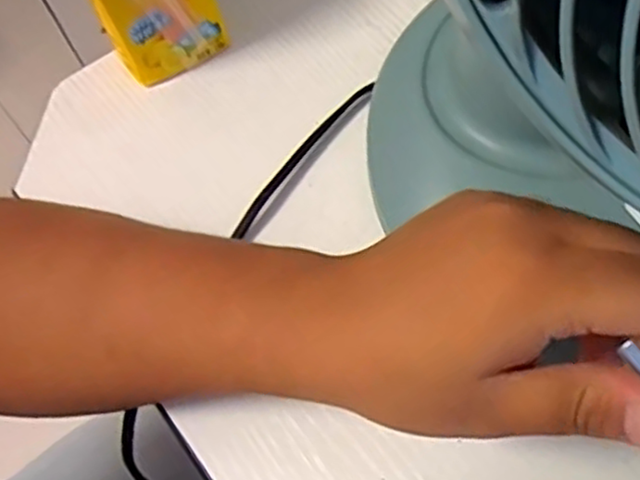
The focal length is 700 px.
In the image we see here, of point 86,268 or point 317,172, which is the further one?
point 317,172

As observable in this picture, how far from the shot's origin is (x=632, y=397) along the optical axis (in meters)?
0.181

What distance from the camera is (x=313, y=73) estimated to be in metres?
0.390

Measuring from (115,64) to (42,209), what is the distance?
0.442ft

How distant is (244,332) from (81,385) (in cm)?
8.1

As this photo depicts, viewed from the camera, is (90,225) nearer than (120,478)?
Yes

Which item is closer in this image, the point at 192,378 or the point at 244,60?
the point at 192,378

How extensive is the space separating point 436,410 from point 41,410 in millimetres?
173

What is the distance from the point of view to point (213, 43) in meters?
0.390

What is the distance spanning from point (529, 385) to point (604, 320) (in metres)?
0.028

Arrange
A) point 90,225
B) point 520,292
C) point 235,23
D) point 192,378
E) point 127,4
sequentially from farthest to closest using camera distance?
point 235,23, point 127,4, point 90,225, point 192,378, point 520,292

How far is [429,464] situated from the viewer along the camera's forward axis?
28.1 centimetres

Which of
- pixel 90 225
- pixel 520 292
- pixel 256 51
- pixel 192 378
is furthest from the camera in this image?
pixel 256 51

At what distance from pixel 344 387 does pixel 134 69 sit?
240mm

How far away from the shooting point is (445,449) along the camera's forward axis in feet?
0.923

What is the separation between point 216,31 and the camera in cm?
38.5

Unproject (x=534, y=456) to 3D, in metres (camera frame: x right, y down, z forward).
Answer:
(0.084, 0.084, 0.277)

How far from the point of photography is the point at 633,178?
140mm

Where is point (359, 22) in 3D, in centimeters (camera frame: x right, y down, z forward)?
(2.3, -12.6, 39.6)

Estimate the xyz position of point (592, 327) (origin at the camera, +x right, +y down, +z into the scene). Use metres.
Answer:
(0.072, 0.023, 0.182)

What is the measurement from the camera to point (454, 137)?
0.967 feet

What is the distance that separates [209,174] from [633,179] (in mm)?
282

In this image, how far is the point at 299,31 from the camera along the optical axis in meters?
0.396
